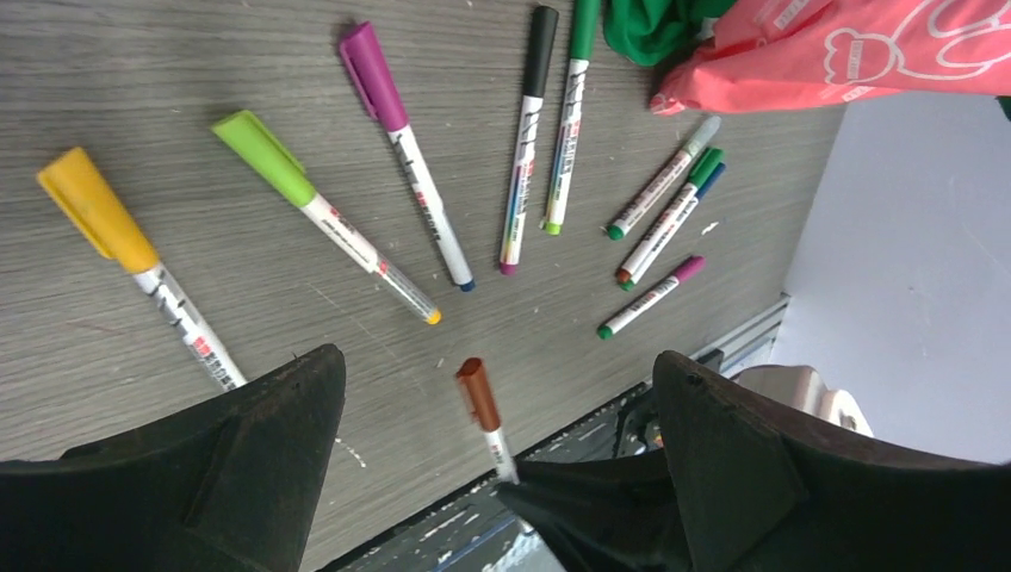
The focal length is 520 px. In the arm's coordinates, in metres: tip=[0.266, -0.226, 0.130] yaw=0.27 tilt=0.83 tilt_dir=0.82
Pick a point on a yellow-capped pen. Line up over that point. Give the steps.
Yellow-capped pen: at (72, 181)
Where the gripper would land: (319, 242)
Offset right in the picture ≈ -0.076 m
Offset up in the picture ≈ 0.043 m
Picture right, in the arm's axes = (cos(yaw), sin(yaw)) = (cos(0.27), sin(0.27)) = (0.964, 0.267)
Picture up, in the arm's axes = (-sin(yaw), cos(yaw)) = (-0.267, 0.964)
Move = offset right * picture right + offset up * picture up = -0.076 * (0.964, 0.267) + 0.043 * (-0.267, 0.964) = (-0.085, 0.021) m
Target = tip + move = (0.266, -0.226) + (-0.085, 0.021) = (0.181, -0.205) m
Distance to move = sqrt((-0.085)^2 + 0.021^2) = 0.088 m
Lined up already (within 0.02 m)? 0.088 >= 0.02, so no
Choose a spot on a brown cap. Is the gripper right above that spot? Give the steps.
Brown cap: at (472, 375)
Where the gripper would land: (319, 242)
Offset right in the picture ≈ 0.035 m
Offset up in the picture ≈ -0.057 m
Picture right, in the arm's axes = (cos(yaw), sin(yaw)) = (cos(0.27), sin(0.27)) = (0.964, 0.267)
Picture up, in the arm's axes = (-sin(yaw), cos(yaw)) = (-0.267, 0.964)
Move = offset right * picture right + offset up * picture up = 0.035 * (0.964, 0.267) + (-0.057) * (-0.267, 0.964) = (0.049, -0.046) m
Target = tip + move = (0.266, -0.226) + (0.049, -0.046) = (0.315, -0.272) m
Distance to move = sqrt(0.049^2 + (-0.046)^2) = 0.067 m
Lined up (within 0.02 m)? 0.067 >= 0.02, so no
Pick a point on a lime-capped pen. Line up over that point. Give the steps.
Lime-capped pen: at (240, 130)
Where the gripper would land: (319, 242)
Offset right in the picture ≈ -0.026 m
Offset up in the picture ≈ 0.052 m
Picture right, in the arm's axes = (cos(yaw), sin(yaw)) = (cos(0.27), sin(0.27)) = (0.964, 0.267)
Picture up, in the arm's axes = (-sin(yaw), cos(yaw)) = (-0.267, 0.964)
Move = offset right * picture right + offset up * picture up = -0.026 * (0.964, 0.267) + 0.052 * (-0.267, 0.964) = (-0.039, 0.043) m
Target = tip + move = (0.266, -0.226) + (-0.039, 0.043) = (0.227, -0.183) m
Distance to move = sqrt((-0.039)^2 + 0.043^2) = 0.058 m
Lined up already (within 0.02 m)? 0.058 >= 0.02, so no
